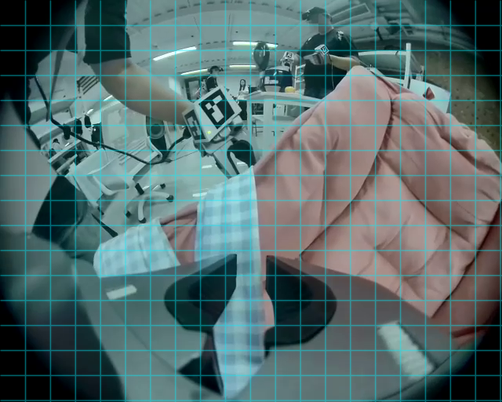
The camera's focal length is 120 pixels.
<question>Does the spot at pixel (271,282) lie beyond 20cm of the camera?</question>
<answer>No</answer>
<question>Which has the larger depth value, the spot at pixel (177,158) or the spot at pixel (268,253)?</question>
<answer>The spot at pixel (177,158)</answer>
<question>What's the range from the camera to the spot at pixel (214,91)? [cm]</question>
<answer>14.9cm</answer>
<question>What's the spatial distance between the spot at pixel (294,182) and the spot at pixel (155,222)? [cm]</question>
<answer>19.7cm</answer>
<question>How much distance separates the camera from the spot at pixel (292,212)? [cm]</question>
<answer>15.8cm</answer>
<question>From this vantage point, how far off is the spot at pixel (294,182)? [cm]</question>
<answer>16.2cm</answer>
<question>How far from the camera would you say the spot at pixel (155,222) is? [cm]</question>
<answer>12.4cm</answer>
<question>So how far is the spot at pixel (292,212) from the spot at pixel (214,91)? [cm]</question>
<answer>22.6cm</answer>
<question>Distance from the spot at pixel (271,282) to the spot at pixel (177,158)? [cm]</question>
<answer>218.8cm</answer>
